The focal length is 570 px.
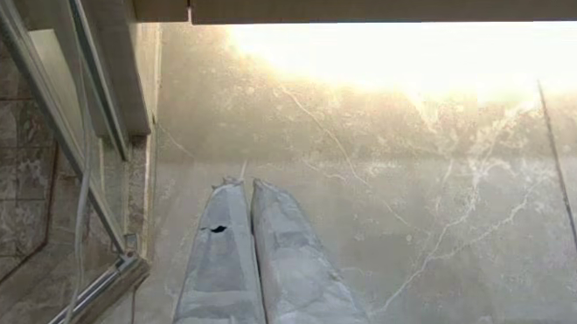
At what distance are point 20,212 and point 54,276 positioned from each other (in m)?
0.10

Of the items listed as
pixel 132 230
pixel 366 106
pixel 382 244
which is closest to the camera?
pixel 132 230

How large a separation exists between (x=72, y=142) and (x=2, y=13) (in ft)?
0.56

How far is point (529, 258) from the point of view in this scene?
2.508ft

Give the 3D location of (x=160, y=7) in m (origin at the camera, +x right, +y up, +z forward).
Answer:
(-0.135, 0.158, 0.592)

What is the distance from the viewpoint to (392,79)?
857 millimetres

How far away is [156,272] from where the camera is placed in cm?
67.7

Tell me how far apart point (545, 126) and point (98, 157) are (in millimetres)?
614

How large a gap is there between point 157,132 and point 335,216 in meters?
0.26

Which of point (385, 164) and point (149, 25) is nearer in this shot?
point (149, 25)

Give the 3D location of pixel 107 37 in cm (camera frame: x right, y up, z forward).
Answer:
(-17.9, 12.1, 54.8)

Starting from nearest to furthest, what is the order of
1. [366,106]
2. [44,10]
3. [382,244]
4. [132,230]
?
[44,10] < [132,230] < [382,244] < [366,106]

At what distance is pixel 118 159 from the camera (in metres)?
0.67

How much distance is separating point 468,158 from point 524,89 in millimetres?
145

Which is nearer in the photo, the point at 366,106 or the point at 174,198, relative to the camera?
the point at 174,198

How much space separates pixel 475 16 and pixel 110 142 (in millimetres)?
402

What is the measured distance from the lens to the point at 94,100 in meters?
0.56

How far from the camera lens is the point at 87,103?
1.740 ft

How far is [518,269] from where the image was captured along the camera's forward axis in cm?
75.5

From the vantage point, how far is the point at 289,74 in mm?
836

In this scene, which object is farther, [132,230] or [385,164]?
[385,164]

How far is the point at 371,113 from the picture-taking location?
827mm

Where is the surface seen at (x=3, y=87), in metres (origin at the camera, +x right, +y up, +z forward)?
(-0.393, 0.105, 0.747)
